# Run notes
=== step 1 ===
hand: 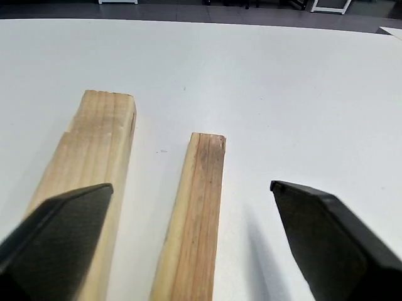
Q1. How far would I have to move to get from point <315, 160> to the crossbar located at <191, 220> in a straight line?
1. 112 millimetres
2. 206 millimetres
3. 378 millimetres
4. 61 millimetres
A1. 1

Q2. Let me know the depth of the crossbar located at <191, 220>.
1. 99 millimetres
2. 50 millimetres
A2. 1

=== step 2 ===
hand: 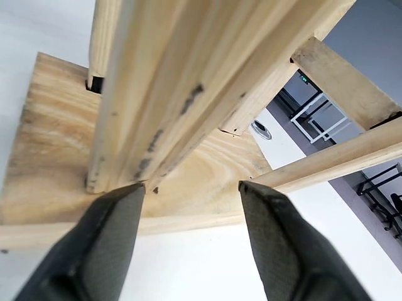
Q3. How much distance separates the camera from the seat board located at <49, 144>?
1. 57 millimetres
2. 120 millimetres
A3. 2

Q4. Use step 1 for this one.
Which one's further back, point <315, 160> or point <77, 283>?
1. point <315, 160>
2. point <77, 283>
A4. 1

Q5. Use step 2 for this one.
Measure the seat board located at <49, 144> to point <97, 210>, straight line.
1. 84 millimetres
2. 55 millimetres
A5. 1

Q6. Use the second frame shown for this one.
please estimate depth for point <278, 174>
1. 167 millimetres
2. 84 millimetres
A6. 1

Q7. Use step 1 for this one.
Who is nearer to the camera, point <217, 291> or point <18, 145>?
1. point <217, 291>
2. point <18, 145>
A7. 1

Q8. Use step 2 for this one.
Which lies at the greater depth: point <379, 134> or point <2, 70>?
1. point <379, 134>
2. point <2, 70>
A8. 2

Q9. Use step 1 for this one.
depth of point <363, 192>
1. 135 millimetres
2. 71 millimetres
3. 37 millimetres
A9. 1

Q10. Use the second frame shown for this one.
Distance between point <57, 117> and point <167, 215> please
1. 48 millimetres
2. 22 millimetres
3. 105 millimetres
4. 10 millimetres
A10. 3

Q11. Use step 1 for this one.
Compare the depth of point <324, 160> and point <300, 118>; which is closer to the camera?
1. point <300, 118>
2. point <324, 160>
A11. 2

